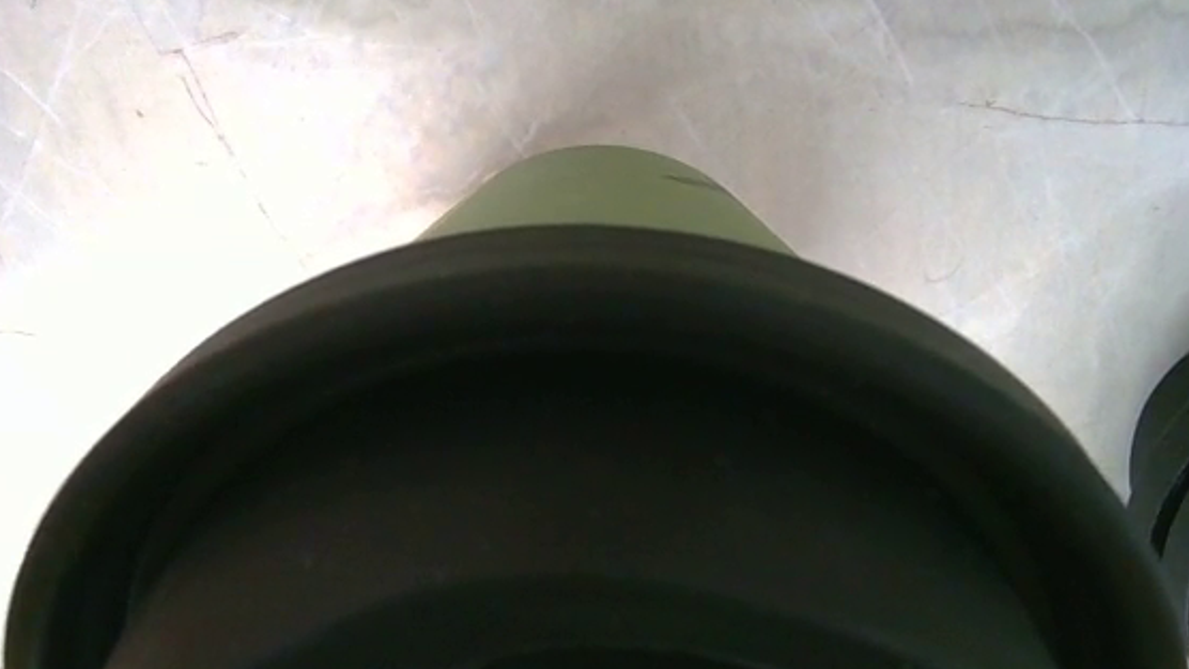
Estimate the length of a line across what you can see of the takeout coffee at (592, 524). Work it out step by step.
Actual size: about 8.4 cm
Opposite edges: (41, 524), (1128, 524)
Apparent size = 1128 - 41 = 1087 px
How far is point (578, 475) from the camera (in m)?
0.053
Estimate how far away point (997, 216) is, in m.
0.151
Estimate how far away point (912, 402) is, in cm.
6.2
